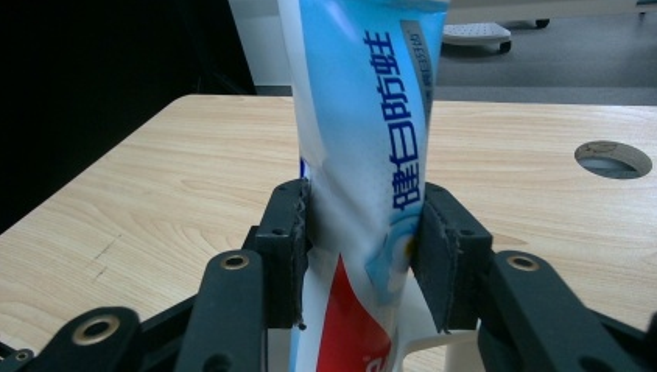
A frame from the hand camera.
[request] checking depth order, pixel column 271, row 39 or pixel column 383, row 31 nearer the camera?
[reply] Pixel column 383, row 31.
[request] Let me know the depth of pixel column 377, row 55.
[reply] 7 centimetres.
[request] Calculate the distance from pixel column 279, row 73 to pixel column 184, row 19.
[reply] 50 centimetres.
